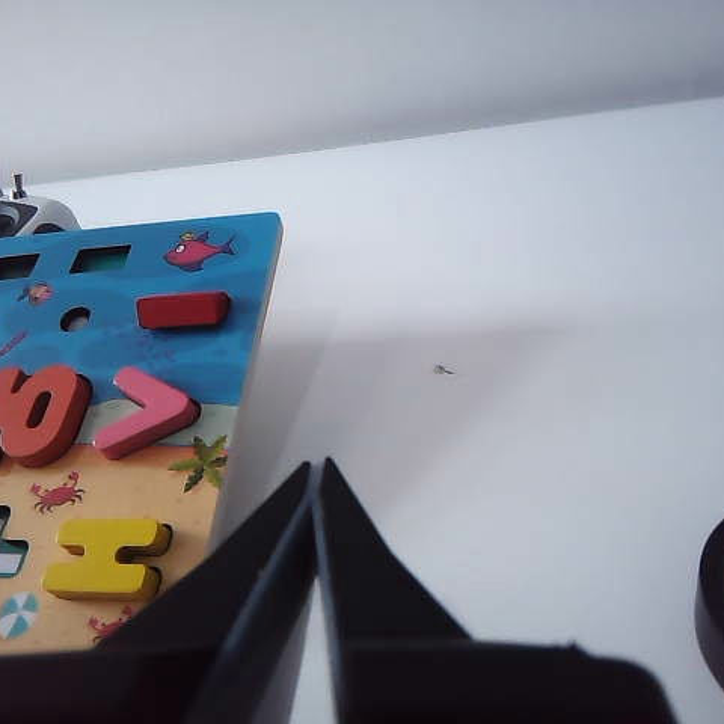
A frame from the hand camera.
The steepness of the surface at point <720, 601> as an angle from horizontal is 14°.
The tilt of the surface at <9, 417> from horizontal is 16°.
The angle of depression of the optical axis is 35°.
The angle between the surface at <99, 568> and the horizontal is 22°.
